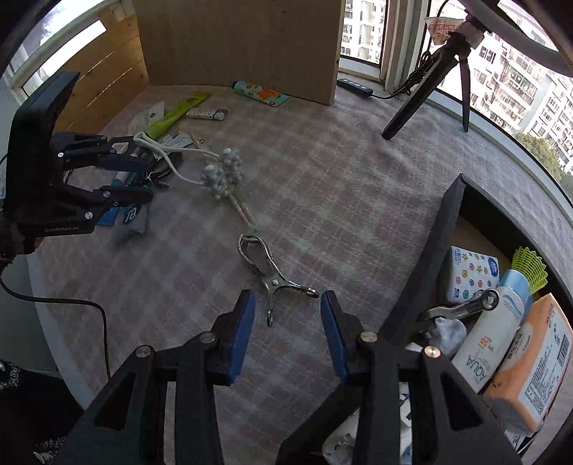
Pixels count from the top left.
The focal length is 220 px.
1. Along the viewing direction, how far away is the spot at (364, 305)? Report lengths in mm. Digits only.
182
2. Give the 3D distance separating the spot at (250, 179) and the spot at (444, 329). Report lengths in mm. Digits only.
242
3. nearer the camera? the spot at (370, 125) or the spot at (274, 339)
spot at (274, 339)
4. which is deeper the spot at (444, 329) or the spot at (164, 224)
spot at (164, 224)
5. Based on this photo, what's the distance between the spot at (351, 155) and the spot at (370, 125)? Report lengths in mm. Digits only.
67
